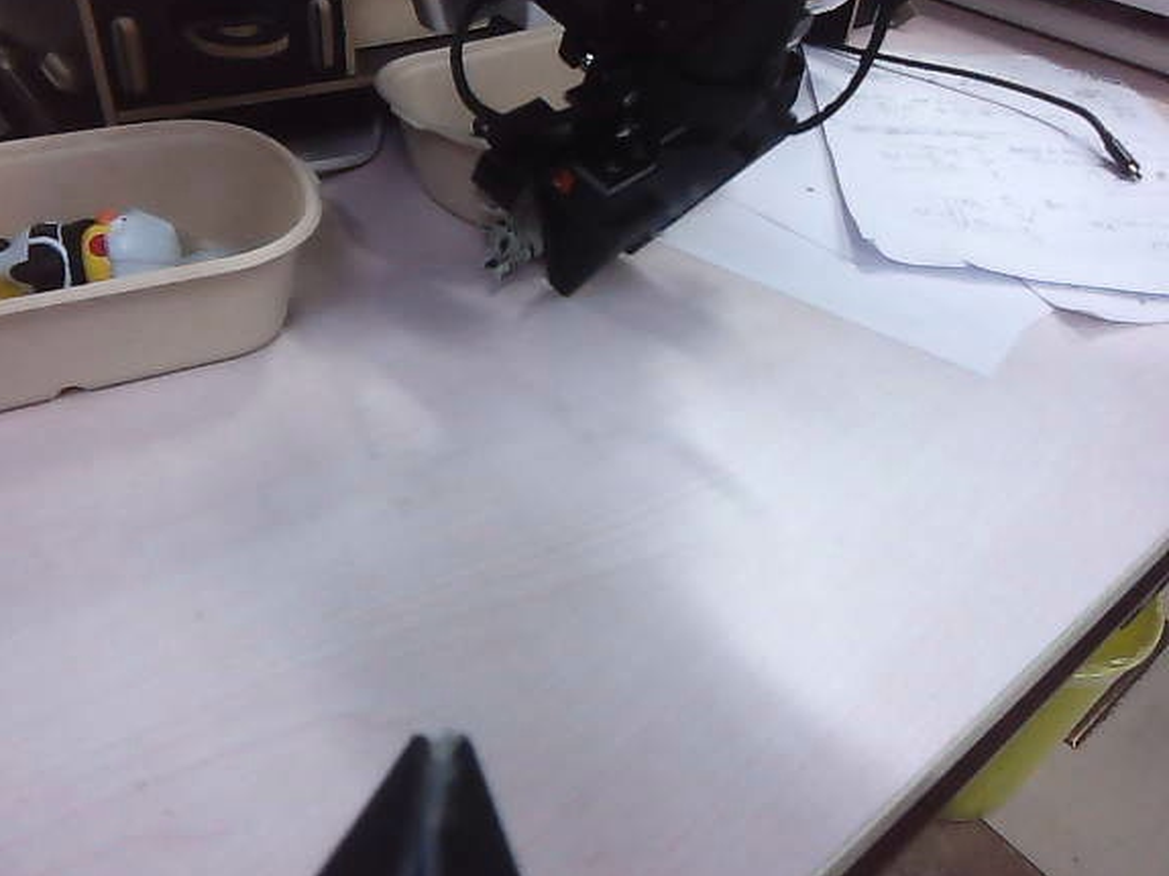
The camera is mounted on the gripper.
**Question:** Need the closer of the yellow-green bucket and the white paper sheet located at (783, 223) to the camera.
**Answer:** the white paper sheet

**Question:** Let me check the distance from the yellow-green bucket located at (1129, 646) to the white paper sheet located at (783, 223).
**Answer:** approx. 62.0 centimeters

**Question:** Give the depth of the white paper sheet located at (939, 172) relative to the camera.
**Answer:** approx. 47.7 centimeters

